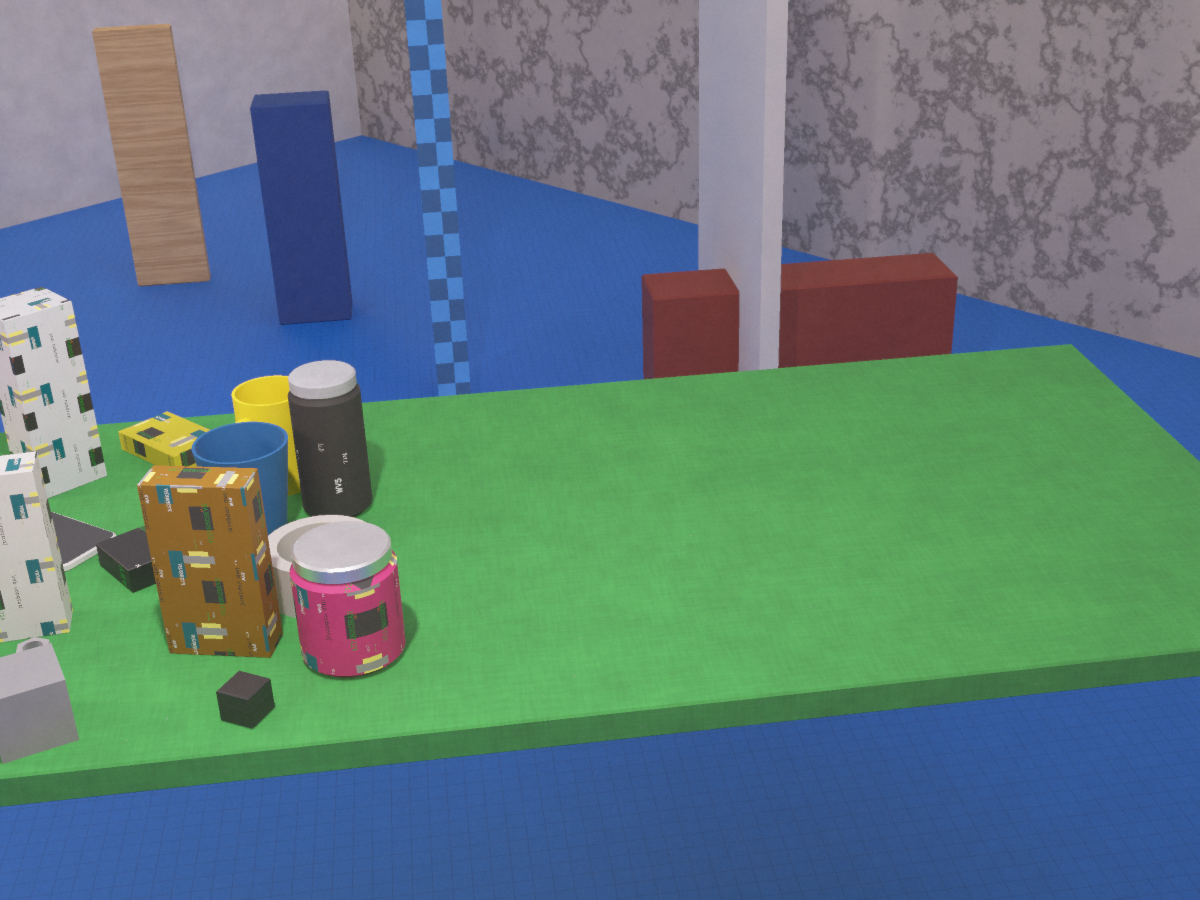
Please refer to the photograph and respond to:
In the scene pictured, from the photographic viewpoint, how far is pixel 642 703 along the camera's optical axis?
118.1 cm

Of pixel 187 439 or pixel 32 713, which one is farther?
pixel 187 439

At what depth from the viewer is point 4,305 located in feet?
4.812

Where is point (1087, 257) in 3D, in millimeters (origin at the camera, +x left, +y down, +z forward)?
(-1120, -442, 3383)

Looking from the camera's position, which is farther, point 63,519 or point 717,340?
point 717,340

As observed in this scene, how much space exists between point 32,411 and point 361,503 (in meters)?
0.346

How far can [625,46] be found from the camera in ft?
13.673

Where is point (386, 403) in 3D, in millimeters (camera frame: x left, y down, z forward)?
(247, -54, 1706)

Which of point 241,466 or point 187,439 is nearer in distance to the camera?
point 241,466

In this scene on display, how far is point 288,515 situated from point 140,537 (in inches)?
5.84

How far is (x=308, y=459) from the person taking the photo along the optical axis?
56.24 inches

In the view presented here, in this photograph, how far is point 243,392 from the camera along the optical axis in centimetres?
151.3

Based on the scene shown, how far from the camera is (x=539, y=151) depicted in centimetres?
457.4

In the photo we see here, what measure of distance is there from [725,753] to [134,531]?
3.267 ft

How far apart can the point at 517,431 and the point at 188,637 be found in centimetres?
49.1

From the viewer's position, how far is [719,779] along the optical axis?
2.046m

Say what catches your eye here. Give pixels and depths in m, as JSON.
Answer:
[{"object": "box", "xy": [47, 390], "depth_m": 1.484}, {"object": "block", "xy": [245, 699], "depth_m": 1.153}]

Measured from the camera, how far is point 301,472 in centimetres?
144.5
